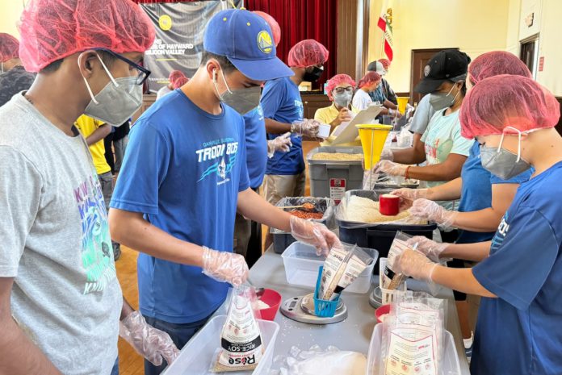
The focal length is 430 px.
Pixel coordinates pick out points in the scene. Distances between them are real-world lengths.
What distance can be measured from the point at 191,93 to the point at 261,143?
1093mm

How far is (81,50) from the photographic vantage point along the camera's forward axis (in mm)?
776

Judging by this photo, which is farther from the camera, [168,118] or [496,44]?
[496,44]

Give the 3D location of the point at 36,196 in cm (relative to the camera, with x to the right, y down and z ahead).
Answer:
(-37, 1, 65)

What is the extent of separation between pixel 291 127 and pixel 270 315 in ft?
5.94

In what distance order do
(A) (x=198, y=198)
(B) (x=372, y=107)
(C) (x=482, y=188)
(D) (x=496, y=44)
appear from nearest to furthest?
1. (A) (x=198, y=198)
2. (C) (x=482, y=188)
3. (B) (x=372, y=107)
4. (D) (x=496, y=44)

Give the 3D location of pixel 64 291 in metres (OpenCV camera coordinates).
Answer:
(-0.38, 0.18, 0.75)

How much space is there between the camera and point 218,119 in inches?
47.8

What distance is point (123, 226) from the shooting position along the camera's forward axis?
104 cm

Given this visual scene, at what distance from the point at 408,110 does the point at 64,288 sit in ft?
18.2

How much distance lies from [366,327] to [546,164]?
1.95ft

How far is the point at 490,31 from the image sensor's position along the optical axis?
8.91 meters

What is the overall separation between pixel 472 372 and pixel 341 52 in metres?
6.78

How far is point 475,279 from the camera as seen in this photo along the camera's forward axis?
101 cm

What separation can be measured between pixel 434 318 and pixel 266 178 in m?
2.16

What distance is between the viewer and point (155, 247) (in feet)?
3.40

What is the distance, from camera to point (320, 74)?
3.12 metres

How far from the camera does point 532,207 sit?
914 millimetres

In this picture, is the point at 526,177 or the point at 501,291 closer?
the point at 501,291

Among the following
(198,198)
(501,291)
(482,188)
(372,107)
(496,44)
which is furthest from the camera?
(496,44)

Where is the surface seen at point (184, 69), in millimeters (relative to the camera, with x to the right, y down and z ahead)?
(-1787, -2184, 8039)

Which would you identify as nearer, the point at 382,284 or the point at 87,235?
the point at 87,235

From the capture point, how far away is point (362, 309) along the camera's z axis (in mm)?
1244
